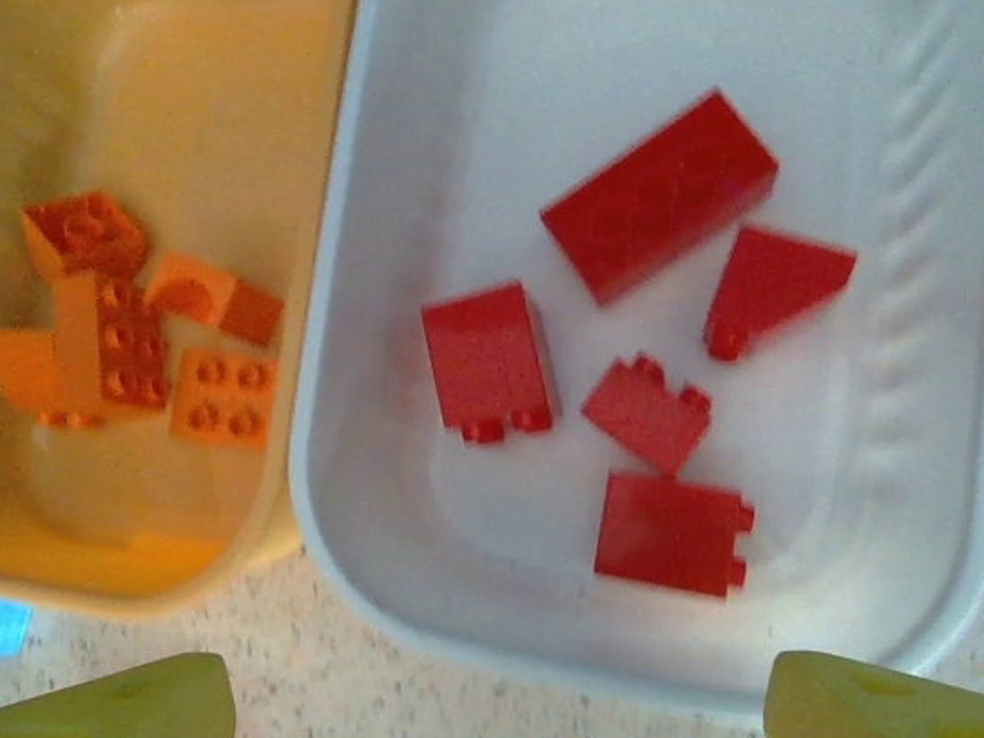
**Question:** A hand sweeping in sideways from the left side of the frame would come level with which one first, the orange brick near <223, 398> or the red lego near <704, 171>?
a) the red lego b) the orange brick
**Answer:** b) the orange brick

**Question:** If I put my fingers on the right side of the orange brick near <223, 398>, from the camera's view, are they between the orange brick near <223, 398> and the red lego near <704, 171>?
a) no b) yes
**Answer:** b) yes

